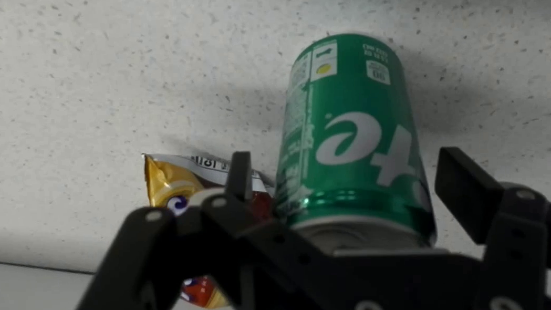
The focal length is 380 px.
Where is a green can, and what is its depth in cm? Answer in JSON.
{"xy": [352, 200], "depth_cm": 12.3}
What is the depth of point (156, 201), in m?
0.220
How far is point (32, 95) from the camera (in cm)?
23.9
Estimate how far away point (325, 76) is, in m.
0.163
